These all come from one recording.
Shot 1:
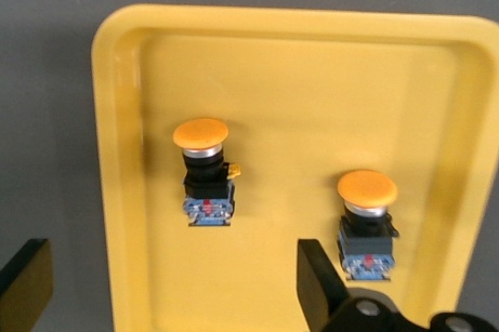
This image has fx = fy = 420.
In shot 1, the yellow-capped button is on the right.
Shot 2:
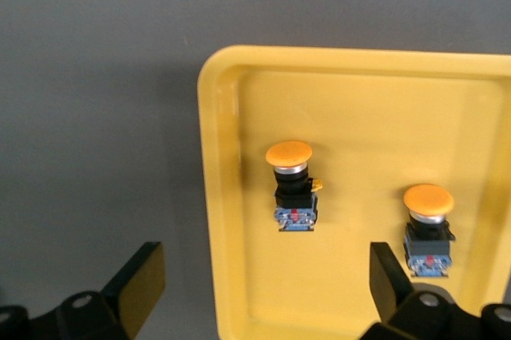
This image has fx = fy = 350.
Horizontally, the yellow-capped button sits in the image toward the right.
